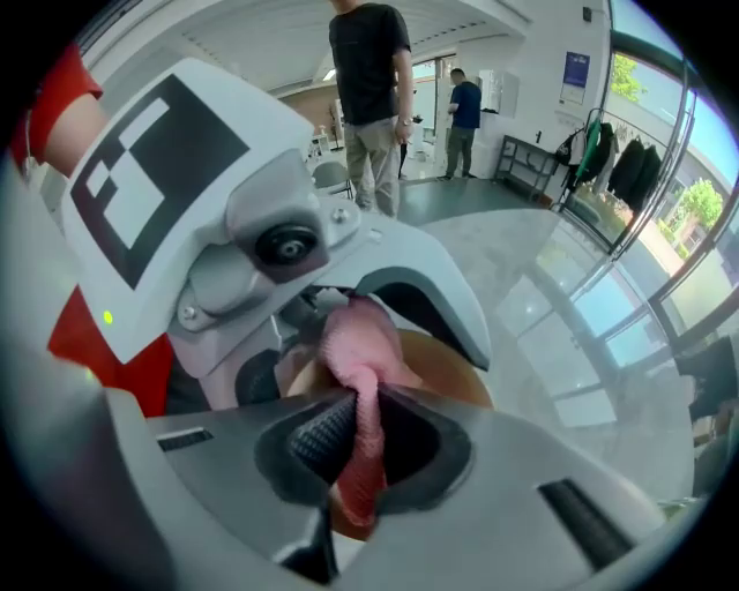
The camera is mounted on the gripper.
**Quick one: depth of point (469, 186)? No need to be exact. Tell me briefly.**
Point (469, 186) sits 206 cm from the camera.

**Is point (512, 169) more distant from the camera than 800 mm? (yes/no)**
yes

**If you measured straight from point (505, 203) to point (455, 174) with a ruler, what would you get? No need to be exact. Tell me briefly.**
The actual distance between point (505, 203) and point (455, 174) is close to 110 cm.

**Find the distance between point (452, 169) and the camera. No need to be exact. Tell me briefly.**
Measured from the camera, point (452, 169) is 232 cm away.

